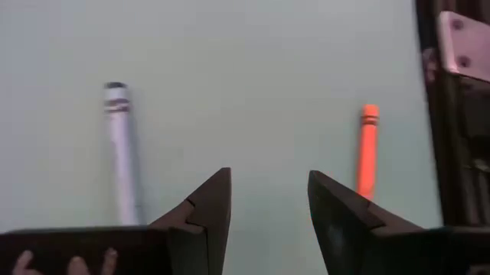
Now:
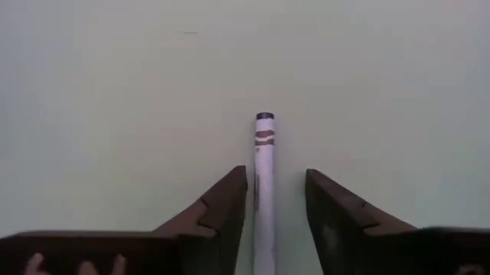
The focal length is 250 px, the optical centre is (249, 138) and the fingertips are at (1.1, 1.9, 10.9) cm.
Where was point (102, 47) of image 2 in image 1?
out of view
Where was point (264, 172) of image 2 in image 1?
[118, 138]
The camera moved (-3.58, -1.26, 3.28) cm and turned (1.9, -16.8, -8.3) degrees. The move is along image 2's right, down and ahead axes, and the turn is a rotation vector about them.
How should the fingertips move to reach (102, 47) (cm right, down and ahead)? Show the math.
In image 1: out of view, so can't triangulate
Estimated depth ≈ 11.2 cm
Right of the camera = (x − centre x) × depth ÷ focal length = (102 − 249) × 11.2 ÷ 250 = -6.6 cm
Down from the camera = (y − centre y) × depth ÷ focal length = (47 − 138) × 11.2 ÷ 250 = -4.1 cm
From the fingertips = (right, down, depth) − fingertips = (-6.6, -4.1, 11.2) − (1.1, 1.9, 10.9) = (-7.7, -6.0, 0.3) cm
Between the fingers? no
